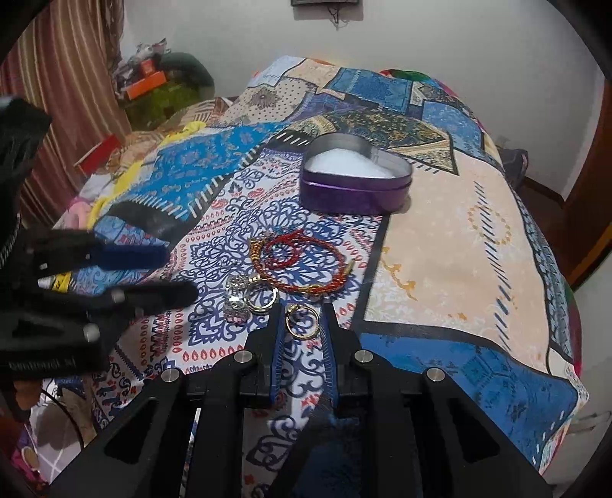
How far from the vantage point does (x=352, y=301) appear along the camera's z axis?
0.129 metres

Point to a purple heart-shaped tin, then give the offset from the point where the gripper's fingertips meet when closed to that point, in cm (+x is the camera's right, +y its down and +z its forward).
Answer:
(353,182), offset (4.0, -8.8, 3.5)

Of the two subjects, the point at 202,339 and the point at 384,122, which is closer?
the point at 202,339

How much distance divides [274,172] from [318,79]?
22.50 inches

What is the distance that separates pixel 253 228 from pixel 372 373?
141mm

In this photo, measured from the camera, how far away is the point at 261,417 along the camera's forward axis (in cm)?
8.4

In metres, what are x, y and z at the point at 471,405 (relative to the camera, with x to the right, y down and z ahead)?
(0.053, 0.046, 0.045)

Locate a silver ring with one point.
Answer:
[235,299]

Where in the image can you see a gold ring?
[301,320]

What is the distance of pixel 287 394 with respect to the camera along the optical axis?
0.307 feet

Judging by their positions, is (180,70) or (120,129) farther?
(120,129)

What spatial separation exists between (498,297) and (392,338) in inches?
3.65

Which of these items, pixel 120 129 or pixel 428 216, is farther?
pixel 120 129

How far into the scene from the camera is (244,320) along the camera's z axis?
0.438ft

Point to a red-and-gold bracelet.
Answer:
(306, 268)

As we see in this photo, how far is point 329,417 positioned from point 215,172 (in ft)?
0.883

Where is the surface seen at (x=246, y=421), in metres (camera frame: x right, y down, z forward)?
(-0.022, 0.073, 0.083)

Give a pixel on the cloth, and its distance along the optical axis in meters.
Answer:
(459, 249), 0.154 meters

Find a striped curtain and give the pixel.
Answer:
[77,77]

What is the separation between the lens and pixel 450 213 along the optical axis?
18.4 centimetres

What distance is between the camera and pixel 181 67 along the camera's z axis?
109.1cm

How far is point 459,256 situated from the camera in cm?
14.7

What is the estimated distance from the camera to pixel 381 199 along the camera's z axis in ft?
0.572
